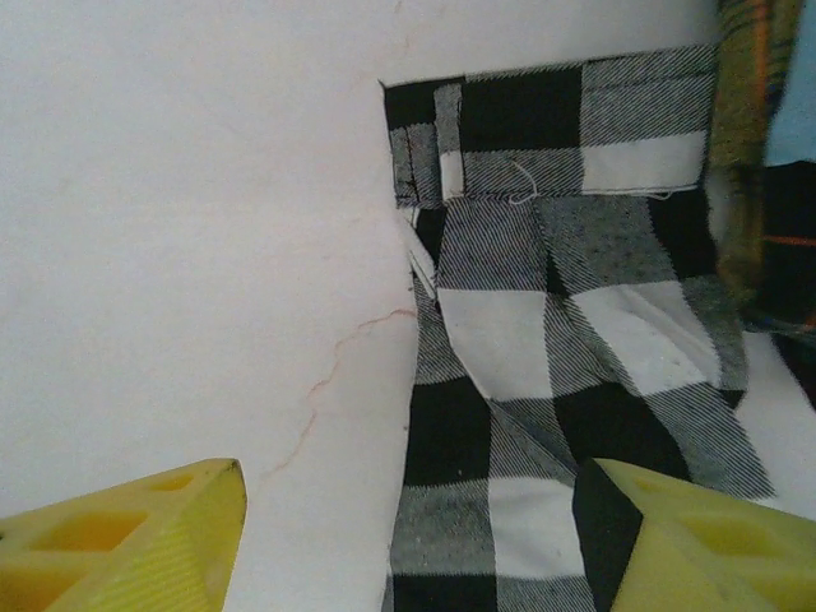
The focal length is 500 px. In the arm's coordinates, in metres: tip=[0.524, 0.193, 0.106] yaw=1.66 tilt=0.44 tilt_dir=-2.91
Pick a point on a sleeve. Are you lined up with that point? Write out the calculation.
Sleeve: at (548, 332)
Spot straight below the gripper: (427, 394)
Offset right in the picture ≈ 0.041 m
Offset up in the picture ≈ 0.022 m
Picture right, in the arm's axes = (cos(yaw), sin(yaw)) = (cos(1.66), sin(1.66)) = (-0.089, 0.996)
Picture up, in the arm's axes = (-sin(yaw), cos(yaw)) = (-0.996, -0.089)
Move = offset right × picture right + offset up × picture up = 0.041 × (-0.089, 0.996) + 0.022 × (-0.996, -0.089) = (-0.026, 0.039) m
Goal = tip + move = (0.524, 0.193) + (-0.026, 0.039) = (0.498, 0.232) m
Distance to move = √((-0.026)² + 0.039²) = 0.047 m
Lined up (within 0.02 m)? 0.047 ≥ 0.02, so no
